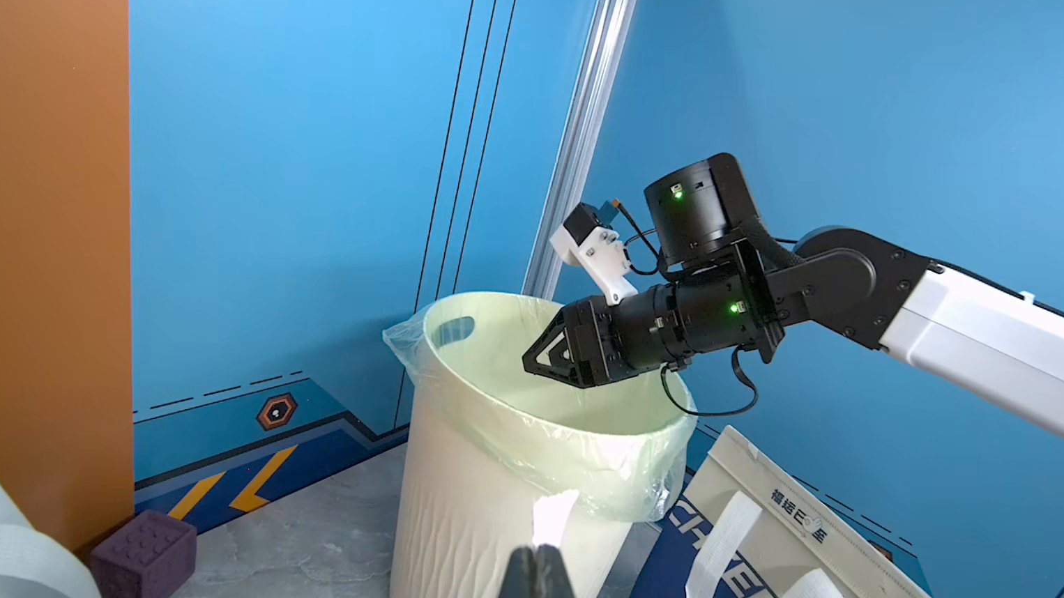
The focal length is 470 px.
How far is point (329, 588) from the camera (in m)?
0.50
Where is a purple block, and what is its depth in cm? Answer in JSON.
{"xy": [141, 564], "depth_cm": 41.6}
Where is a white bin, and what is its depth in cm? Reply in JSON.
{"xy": [513, 437], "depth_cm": 33.7}
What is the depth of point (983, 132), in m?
0.53
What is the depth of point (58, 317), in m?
0.36
